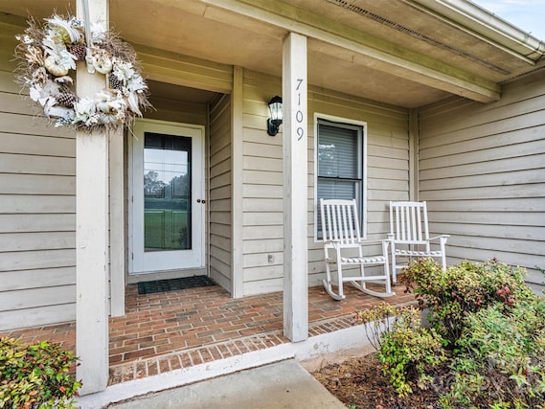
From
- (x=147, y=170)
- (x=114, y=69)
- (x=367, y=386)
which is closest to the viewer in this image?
(x=114, y=69)

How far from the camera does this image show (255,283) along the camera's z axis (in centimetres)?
301

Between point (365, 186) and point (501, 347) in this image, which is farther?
point (365, 186)

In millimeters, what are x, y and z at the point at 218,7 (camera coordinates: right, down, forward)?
(-336, -1240, 1776)

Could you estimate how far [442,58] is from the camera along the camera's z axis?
2.62 m

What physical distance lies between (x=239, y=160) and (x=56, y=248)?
1.74 metres

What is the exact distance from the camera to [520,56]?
8.40ft

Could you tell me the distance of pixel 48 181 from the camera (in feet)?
7.51

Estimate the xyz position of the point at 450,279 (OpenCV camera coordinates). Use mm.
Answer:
(1307, 549, 2018)

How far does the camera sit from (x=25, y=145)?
223 cm

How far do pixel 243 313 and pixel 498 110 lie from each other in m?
3.58

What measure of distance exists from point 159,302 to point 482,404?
2.59m

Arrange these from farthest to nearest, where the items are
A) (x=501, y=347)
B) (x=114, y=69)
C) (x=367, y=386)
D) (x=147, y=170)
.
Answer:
(x=147, y=170) > (x=367, y=386) > (x=114, y=69) > (x=501, y=347)

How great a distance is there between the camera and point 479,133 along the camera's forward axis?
3341 millimetres

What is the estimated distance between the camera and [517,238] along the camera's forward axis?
2978 millimetres

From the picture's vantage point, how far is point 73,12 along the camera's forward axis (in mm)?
2064

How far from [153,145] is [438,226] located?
155 inches

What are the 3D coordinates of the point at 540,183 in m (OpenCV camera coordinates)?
(2.76, -0.22, 2.80)

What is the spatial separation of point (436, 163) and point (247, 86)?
2746 mm

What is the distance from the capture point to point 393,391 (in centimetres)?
177

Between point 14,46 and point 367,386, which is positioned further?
point 14,46

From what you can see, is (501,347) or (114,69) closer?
(501,347)

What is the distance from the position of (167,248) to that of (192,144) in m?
1.40
